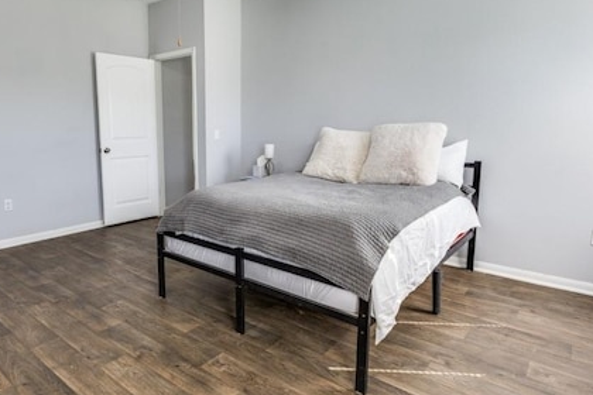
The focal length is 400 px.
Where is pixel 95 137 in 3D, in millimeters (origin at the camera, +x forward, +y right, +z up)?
(4237, -2304, 683)

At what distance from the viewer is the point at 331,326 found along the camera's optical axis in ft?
8.02

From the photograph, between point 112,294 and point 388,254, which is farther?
point 112,294

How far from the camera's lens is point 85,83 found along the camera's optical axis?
159 inches

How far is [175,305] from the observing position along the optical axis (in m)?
2.61

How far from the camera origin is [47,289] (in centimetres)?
274

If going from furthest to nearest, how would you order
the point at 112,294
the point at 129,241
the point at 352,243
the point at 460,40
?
1. the point at 129,241
2. the point at 460,40
3. the point at 112,294
4. the point at 352,243

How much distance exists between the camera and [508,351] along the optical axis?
2306 mm

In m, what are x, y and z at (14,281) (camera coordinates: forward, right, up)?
(2.85, -2.18, -0.65)

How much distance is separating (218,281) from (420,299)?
1.45m

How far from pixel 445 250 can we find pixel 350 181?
965mm

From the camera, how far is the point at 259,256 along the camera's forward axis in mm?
2158

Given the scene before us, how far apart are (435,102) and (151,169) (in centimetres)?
332

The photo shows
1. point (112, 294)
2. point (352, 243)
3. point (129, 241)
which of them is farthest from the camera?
point (129, 241)

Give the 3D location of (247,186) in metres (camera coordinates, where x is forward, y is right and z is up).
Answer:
(2.80, -0.36, 0.08)

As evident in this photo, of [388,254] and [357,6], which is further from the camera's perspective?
[357,6]

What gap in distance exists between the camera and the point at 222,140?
4.46 metres

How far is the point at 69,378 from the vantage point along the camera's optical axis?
182cm

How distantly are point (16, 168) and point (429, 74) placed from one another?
3960mm

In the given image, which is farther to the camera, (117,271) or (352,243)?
(117,271)

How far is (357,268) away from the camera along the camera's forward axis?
1806mm

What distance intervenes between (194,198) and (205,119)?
1944 mm

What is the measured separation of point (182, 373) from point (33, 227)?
292 cm
